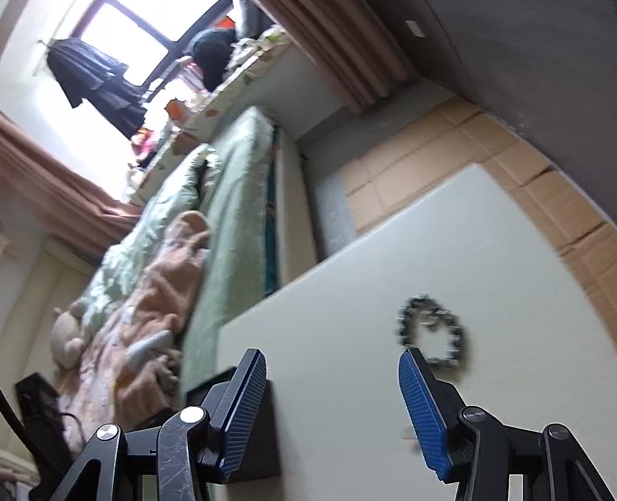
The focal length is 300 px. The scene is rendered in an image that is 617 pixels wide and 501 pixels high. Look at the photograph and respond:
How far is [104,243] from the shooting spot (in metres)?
2.009

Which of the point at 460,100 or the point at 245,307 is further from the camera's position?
the point at 460,100

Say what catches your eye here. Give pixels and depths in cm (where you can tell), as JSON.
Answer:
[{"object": "table", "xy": [498, 245], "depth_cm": 23.3}, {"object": "box", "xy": [252, 452]}, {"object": "dark beaded bracelet", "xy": [434, 331]}]

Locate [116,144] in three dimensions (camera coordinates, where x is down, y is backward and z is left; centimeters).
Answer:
(-95.6, -215.9, 168.2)

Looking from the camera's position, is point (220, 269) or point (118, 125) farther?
point (118, 125)

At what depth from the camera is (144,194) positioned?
6.279ft

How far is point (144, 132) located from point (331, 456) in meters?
2.856

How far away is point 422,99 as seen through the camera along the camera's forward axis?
52.23 inches

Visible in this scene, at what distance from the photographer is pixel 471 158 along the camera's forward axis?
2.987ft

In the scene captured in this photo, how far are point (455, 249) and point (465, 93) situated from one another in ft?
3.770

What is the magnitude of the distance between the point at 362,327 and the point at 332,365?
1.94 inches

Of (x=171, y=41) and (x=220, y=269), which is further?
(x=171, y=41)

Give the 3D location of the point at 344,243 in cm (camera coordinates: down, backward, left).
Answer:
(-2.7, -111.3, -13.3)

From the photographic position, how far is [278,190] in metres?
1.092

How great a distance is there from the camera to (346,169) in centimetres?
140.3

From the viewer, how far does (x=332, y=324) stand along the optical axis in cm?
32.4

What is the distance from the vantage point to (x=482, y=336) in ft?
0.669

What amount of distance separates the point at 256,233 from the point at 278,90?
1.185 m
